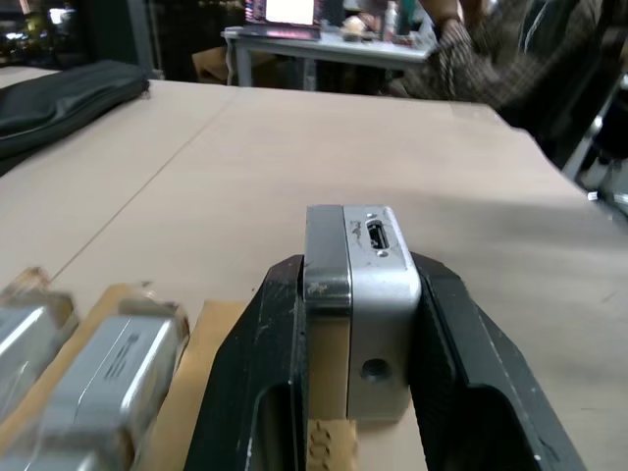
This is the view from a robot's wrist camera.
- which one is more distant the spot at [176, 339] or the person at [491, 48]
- The person at [491, 48] lies farther out.
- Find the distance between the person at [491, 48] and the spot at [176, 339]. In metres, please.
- Approximately 1.011 metres.
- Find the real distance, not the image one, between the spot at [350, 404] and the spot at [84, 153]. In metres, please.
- It's about 0.382 metres.
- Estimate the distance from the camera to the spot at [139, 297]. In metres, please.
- Somewhere near 0.150 metres.
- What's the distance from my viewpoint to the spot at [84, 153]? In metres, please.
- Roughly 0.366 metres.
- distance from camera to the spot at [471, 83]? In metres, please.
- It's about 0.879 metres away.
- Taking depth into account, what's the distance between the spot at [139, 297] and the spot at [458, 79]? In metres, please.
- It's about 0.937 metres.
